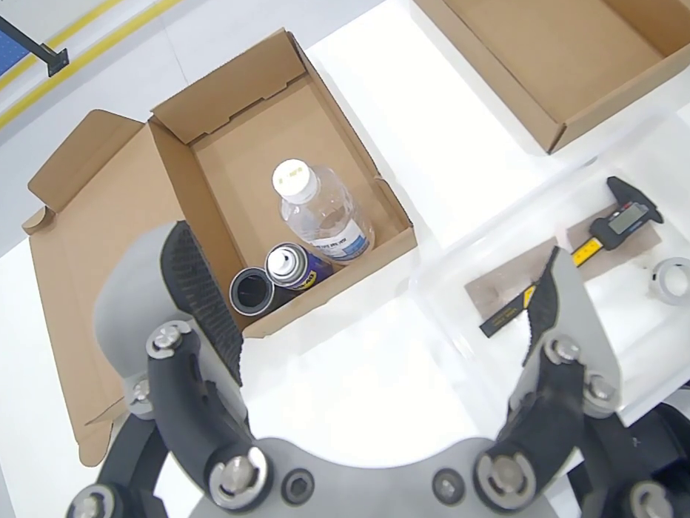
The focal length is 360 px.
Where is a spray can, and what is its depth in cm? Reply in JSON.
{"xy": [294, 267], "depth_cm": 33.1}
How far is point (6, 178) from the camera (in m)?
1.68
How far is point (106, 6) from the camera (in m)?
1.81
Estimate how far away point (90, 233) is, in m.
0.45
